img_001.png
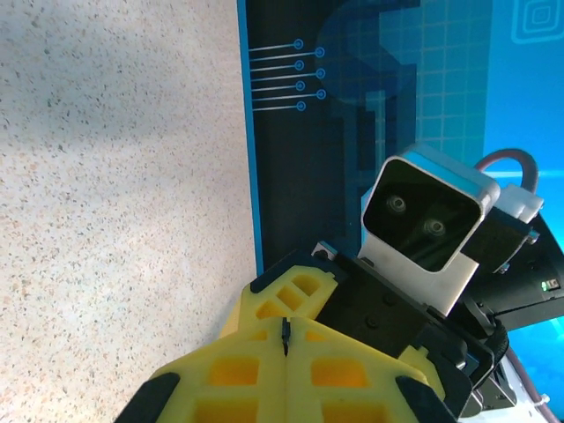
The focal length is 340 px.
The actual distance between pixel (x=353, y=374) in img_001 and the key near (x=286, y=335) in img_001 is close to 1.7 centimeters.
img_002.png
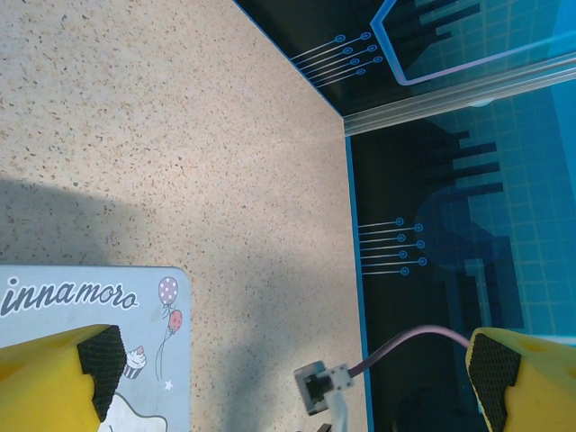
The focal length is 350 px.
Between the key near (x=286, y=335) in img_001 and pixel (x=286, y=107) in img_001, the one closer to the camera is the key near (x=286, y=335) in img_001.
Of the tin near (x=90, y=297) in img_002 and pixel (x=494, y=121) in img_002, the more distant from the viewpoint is pixel (x=494, y=121) in img_002.
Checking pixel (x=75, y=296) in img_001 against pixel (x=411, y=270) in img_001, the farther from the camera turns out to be pixel (x=75, y=296) in img_001.
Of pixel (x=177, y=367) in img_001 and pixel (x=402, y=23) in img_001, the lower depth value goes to pixel (x=177, y=367) in img_001.
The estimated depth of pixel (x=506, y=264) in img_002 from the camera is 67.4 centimeters.
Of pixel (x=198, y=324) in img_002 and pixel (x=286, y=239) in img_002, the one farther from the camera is pixel (x=286, y=239) in img_002.
